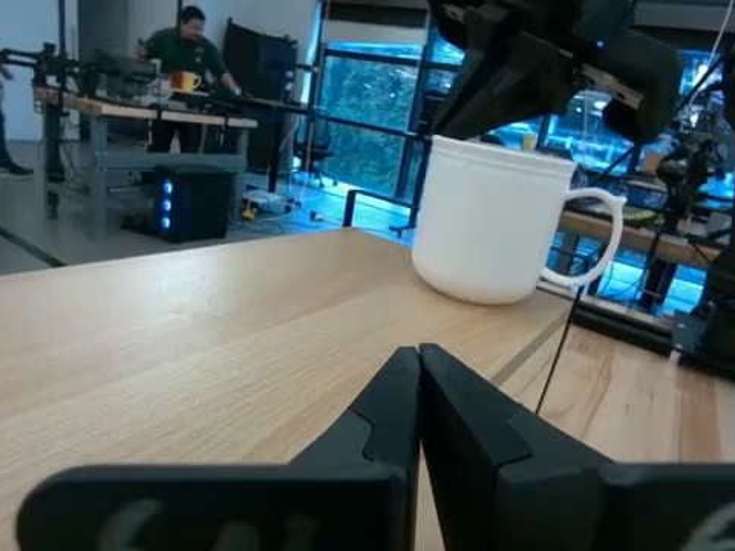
Question: Lateral offset, tool tip to the white mug seen at (495, 198)? Reply in plain English.
Answer: Probably 2.2 inches right.

Question: How far above or below the gripper's pointing line is the white mug seen at (495, 198) in the wrist camera image? Reply in plain English.
Answer: 0.3 inches up in the tool frame.

Question: how far ahead along the gripper direction is the white mug seen at (495, 198)
Reply in plain English.
Answer: Close to 6.5 inches.

